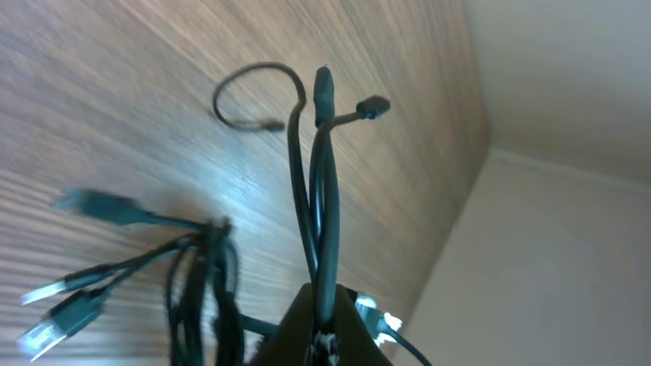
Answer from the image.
Give the depth of the surface at 231,240 relative to the camera.
33.6 centimetres
Which of the surface at 78,269 and the surface at 550,173 is at the front, depth-wise?
The surface at 78,269
Quick one: the surface at 245,308 or the surface at 155,175, which is farther out from the camera?
The surface at 245,308
Work out how far the surface at 226,73 is from the camera's viewpoint.
27.4 centimetres
What's the distance to the surface at 524,46 from the camera position?
57.5 centimetres
